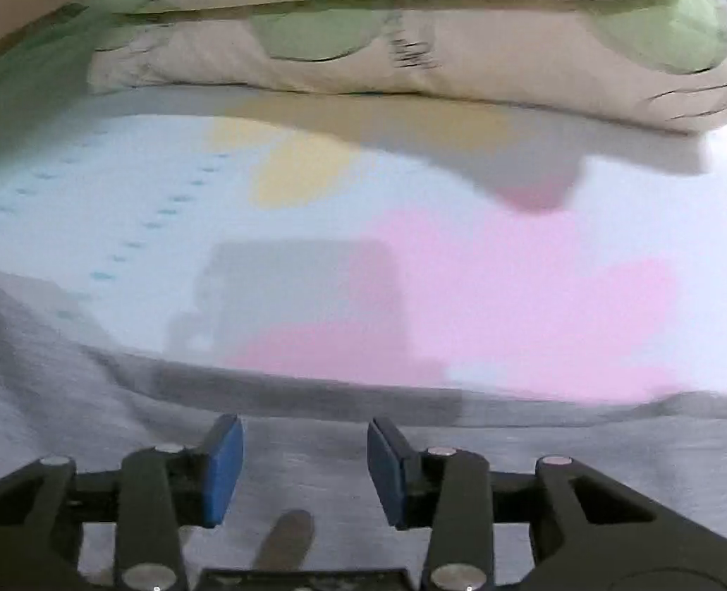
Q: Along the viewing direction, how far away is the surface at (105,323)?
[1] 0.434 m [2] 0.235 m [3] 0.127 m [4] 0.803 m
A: 2
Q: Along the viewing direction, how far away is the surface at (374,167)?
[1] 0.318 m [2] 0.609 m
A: 1
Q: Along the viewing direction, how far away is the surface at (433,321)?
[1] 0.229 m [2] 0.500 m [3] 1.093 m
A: 1
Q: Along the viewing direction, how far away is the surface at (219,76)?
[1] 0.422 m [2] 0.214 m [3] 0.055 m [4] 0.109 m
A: 1
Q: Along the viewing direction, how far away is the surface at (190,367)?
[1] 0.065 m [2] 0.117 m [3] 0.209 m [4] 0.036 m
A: 3
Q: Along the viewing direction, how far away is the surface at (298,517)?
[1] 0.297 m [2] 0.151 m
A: 2
